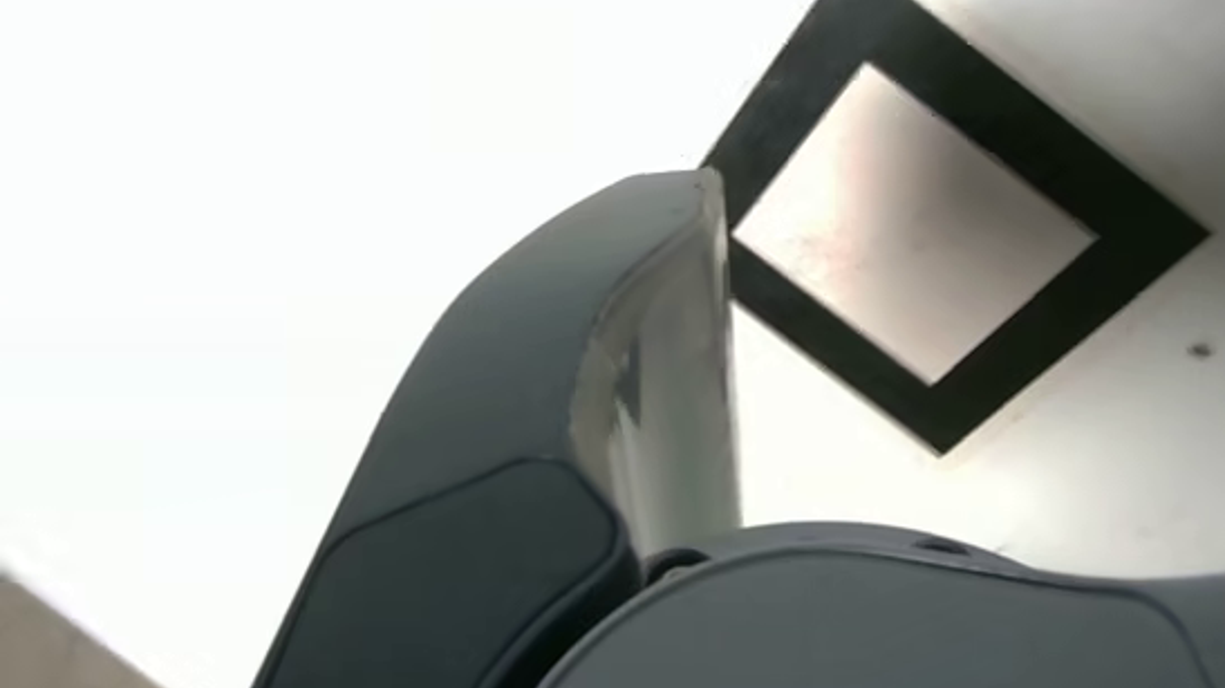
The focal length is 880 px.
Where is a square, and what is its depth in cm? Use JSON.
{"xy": [892, 220], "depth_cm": 22.7}
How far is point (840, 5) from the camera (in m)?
0.206
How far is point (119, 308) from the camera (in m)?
0.350
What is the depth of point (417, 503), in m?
0.073
